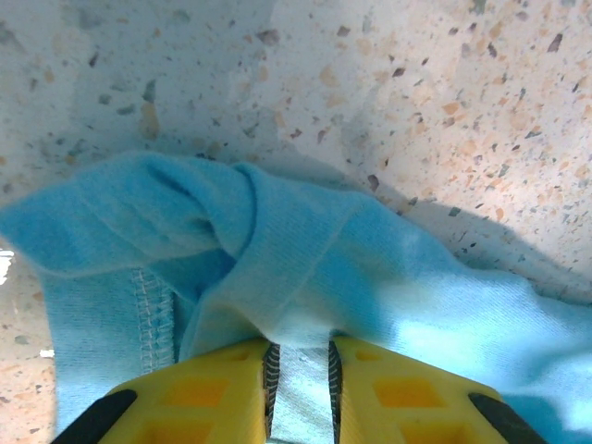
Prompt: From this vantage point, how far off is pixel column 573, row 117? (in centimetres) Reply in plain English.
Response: From the viewpoint of this photo, pixel column 573, row 117 is 8.5 centimetres away.

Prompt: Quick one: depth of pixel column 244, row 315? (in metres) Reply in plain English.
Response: Relative to the camera, pixel column 244, row 315 sits at a depth of 0.074 metres.

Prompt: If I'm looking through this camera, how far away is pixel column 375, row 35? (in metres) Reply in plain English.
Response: In camera coordinates, pixel column 375, row 35 has a depth of 0.063 metres.

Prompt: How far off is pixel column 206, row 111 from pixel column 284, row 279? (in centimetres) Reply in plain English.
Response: Going straight from pixel column 284, row 279 to pixel column 206, row 111 covers 3.3 centimetres.

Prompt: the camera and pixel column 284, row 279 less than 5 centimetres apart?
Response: No

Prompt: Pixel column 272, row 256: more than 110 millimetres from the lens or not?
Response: No

